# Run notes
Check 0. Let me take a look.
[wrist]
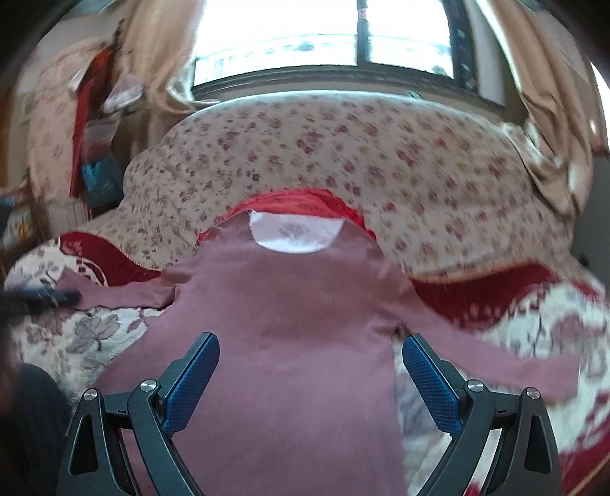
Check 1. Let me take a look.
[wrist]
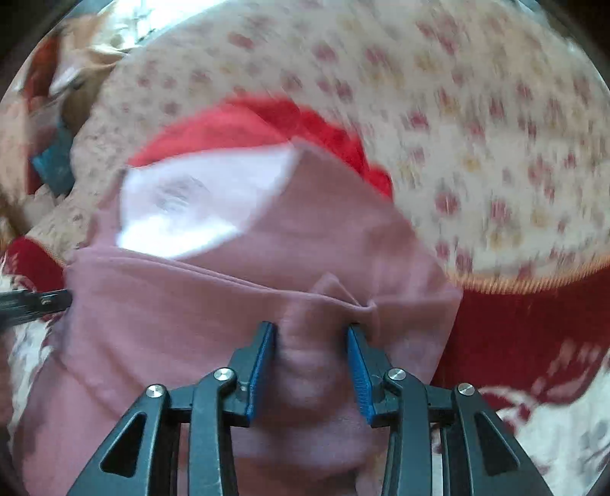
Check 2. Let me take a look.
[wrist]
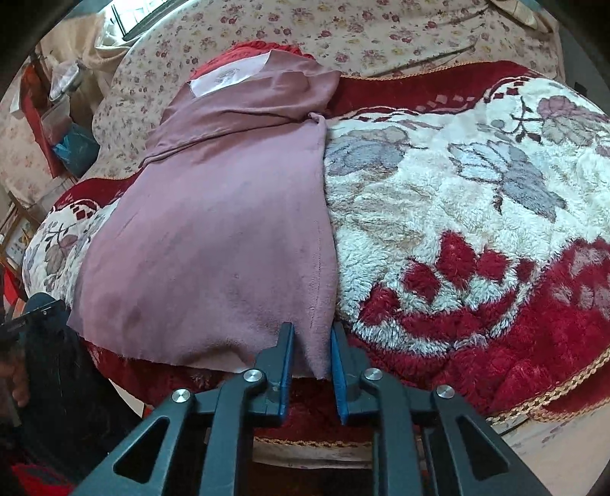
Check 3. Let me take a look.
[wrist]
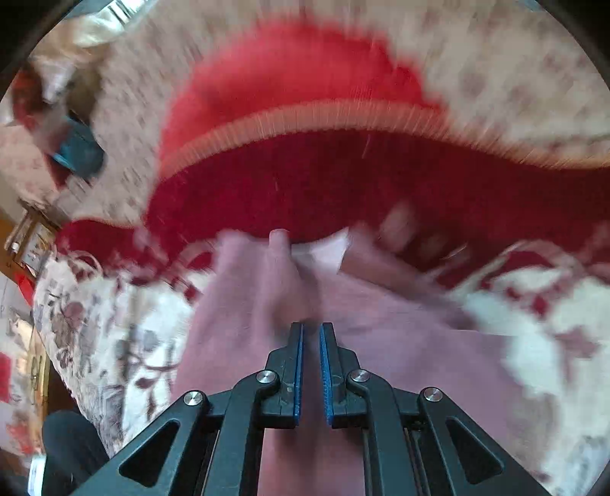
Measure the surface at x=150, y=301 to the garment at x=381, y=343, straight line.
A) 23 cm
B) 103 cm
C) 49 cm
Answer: A) 23 cm
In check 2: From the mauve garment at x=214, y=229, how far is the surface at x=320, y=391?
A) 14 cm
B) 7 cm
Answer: A) 14 cm
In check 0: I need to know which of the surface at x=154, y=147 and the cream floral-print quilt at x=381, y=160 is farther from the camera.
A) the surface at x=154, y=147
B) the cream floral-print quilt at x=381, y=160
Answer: A) the surface at x=154, y=147
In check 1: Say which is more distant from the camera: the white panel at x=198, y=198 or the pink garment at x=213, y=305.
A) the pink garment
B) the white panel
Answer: B) the white panel
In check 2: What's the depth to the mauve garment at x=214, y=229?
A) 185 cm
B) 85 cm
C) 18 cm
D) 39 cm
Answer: C) 18 cm
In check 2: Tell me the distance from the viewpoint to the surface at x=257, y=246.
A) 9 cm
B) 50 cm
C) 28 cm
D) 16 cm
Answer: D) 16 cm
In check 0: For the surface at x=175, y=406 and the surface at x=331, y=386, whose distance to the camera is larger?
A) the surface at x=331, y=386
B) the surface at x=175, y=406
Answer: A) the surface at x=331, y=386
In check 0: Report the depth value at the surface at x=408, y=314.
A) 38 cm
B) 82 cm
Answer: A) 38 cm
